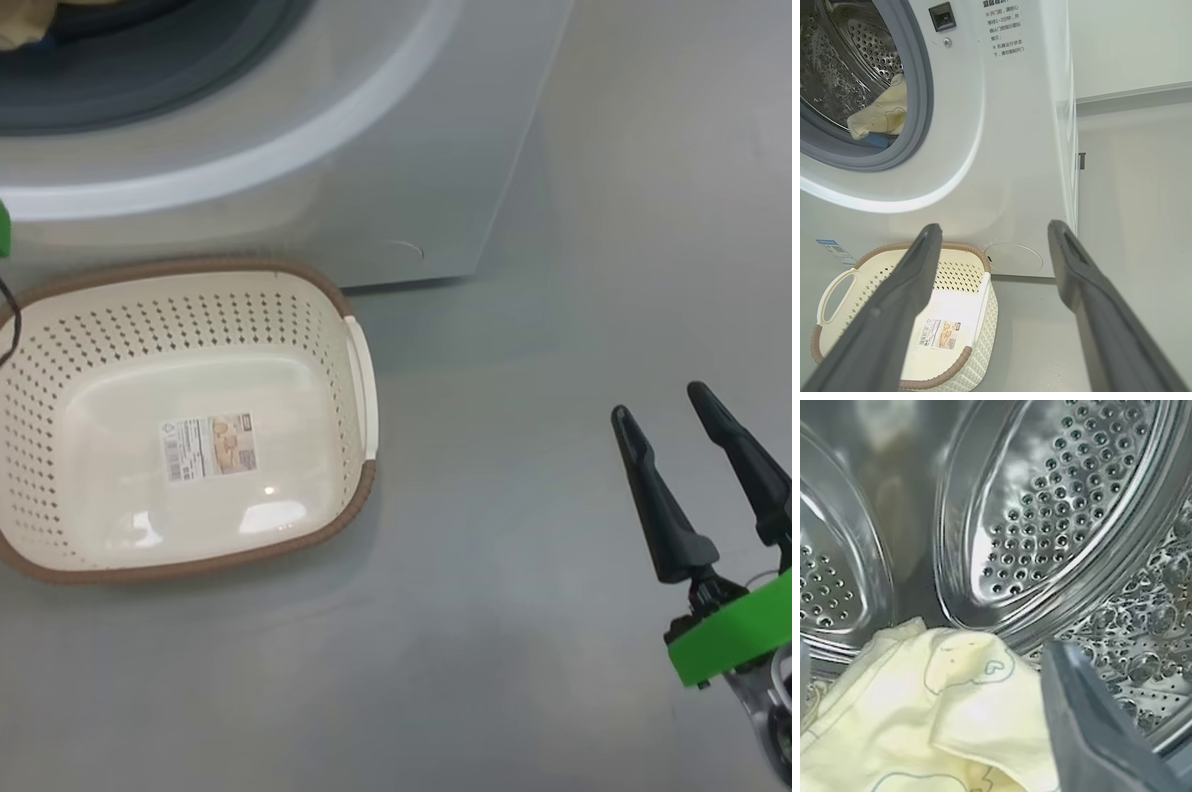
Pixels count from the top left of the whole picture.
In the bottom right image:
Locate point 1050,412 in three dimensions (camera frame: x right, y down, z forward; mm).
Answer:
(43, -145, 480)

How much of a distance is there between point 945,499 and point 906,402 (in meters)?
0.088

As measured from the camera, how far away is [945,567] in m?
0.519

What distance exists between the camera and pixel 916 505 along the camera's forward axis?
1.592 feet

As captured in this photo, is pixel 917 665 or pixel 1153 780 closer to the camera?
pixel 1153 780

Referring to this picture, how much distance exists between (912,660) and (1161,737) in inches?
5.02

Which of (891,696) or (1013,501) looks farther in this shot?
(1013,501)

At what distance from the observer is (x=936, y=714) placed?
294 millimetres

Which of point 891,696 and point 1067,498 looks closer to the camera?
point 891,696

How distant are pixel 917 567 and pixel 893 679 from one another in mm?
209

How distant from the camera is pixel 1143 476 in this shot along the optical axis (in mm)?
523

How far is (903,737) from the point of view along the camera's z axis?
0.289m

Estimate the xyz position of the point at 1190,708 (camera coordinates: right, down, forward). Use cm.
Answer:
(9.0, 5.2, 29.9)

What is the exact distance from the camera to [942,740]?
10.97 inches

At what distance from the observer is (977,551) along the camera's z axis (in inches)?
20.60

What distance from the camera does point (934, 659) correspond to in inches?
12.17

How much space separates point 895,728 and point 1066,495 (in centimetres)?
29.6

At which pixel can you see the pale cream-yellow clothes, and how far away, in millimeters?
[925,781], 275 millimeters
